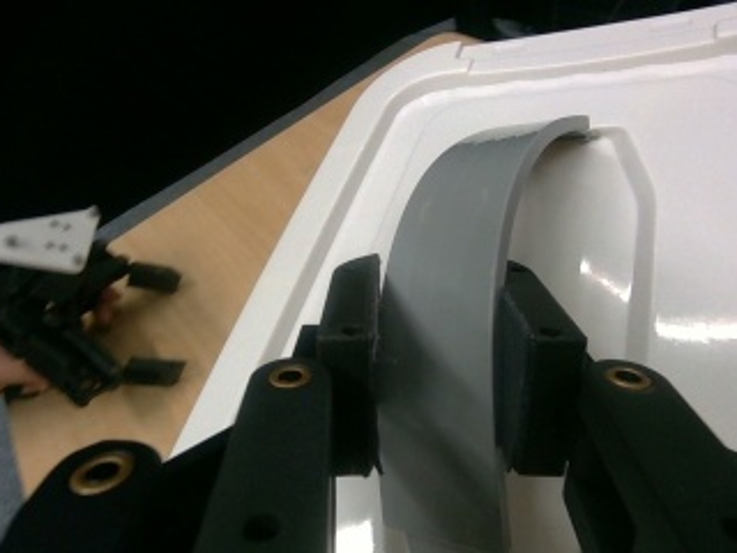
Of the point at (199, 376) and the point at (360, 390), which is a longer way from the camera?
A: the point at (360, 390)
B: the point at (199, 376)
B
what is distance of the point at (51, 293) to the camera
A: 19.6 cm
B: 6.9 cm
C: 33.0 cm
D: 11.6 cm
C
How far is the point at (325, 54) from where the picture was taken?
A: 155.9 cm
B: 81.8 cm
B
